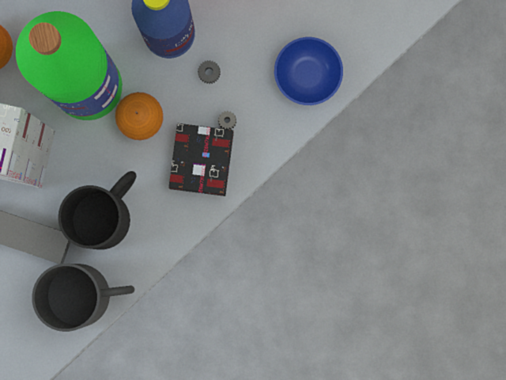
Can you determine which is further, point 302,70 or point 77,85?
point 302,70

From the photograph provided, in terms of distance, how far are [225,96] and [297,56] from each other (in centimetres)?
10.4

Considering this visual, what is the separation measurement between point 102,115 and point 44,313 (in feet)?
0.841

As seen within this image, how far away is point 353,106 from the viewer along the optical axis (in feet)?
7.258

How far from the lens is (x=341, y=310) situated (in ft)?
7.173

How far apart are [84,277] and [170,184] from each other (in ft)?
0.523

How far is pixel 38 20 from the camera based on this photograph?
1226mm

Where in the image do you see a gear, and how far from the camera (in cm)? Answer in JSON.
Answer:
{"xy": [211, 77], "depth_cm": 146.0}

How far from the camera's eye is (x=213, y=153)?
4.716 ft

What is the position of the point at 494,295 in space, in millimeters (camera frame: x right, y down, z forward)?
(454, 198, 2189)

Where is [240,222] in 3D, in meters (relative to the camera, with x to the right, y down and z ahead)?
(-0.023, 0.060, 2.197)

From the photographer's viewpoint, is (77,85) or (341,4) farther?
(341,4)

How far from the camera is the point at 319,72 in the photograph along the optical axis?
147.0cm

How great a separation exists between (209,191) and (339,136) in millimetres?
810

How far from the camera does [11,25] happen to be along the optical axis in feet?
4.848

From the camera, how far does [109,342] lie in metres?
2.182

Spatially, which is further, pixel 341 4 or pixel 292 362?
pixel 292 362

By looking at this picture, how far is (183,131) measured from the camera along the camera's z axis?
4.723 ft
